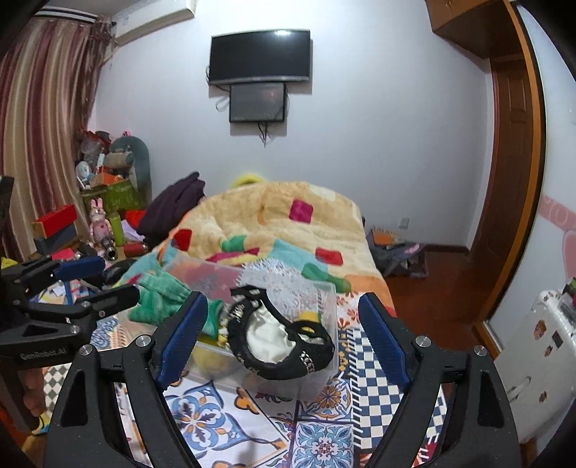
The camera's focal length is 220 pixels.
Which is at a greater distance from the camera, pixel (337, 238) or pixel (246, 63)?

pixel (246, 63)

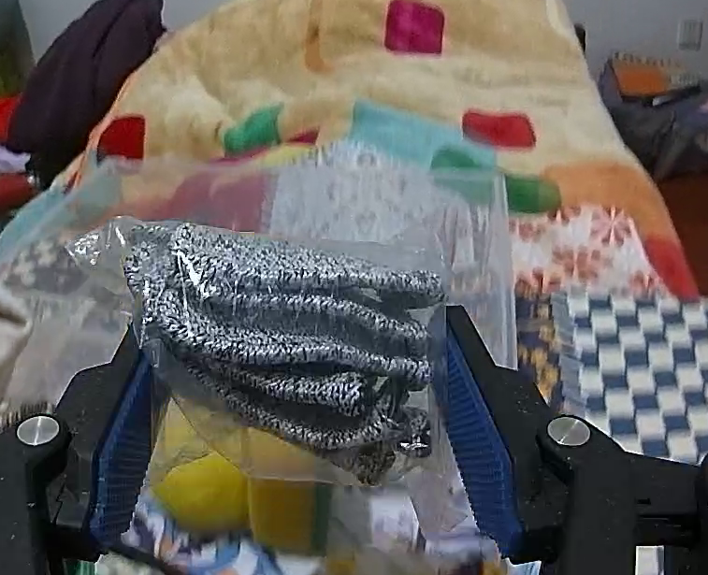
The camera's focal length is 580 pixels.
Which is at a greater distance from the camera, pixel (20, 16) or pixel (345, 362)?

pixel (20, 16)

